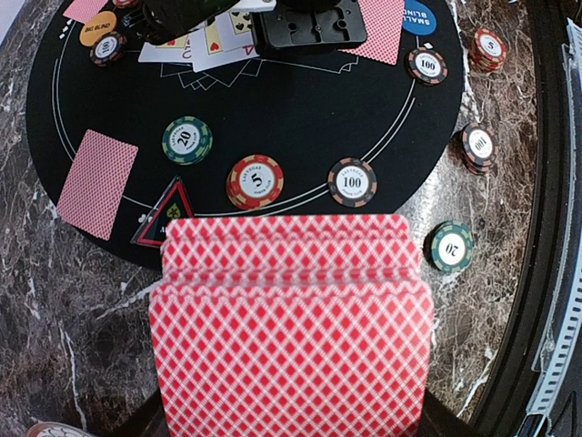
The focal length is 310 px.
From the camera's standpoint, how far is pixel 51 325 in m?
0.25

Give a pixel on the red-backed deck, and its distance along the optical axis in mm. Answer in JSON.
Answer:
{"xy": [286, 337], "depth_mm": 62}

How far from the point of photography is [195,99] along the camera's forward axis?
25.4 cm

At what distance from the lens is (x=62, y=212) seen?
0.25 meters

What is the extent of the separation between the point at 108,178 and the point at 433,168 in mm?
288

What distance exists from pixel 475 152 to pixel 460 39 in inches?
5.31

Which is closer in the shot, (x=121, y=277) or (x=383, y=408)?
(x=383, y=408)

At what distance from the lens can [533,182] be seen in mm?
245

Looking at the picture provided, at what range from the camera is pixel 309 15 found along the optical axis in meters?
0.16

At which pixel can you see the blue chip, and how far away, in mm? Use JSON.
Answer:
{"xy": [416, 13], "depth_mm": 253}

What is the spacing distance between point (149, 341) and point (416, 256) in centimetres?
25.1

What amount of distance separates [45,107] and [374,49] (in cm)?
34.7

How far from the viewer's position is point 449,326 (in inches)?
9.45

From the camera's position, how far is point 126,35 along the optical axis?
0.26 m

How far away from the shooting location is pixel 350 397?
61mm

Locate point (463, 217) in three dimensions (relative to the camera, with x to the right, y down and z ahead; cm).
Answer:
(16.0, -0.2, 24.5)

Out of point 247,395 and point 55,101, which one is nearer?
point 247,395

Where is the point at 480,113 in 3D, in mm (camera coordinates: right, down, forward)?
(193, -103, 250)
